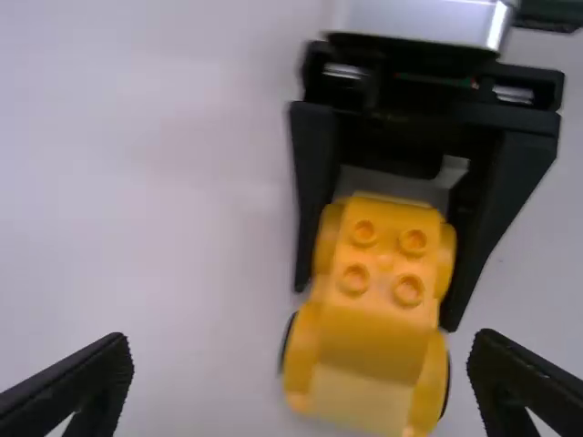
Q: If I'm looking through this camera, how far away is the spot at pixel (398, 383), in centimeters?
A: The depth is 10.6 centimeters.
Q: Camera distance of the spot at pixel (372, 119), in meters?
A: Close to 0.136 meters.
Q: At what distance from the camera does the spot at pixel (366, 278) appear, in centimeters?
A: Around 11.0 centimeters.
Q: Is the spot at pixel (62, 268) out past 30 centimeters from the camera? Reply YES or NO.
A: NO.
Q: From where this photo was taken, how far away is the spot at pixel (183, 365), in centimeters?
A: Looks like 15.3 centimeters.
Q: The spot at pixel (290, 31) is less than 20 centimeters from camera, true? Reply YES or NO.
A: NO.
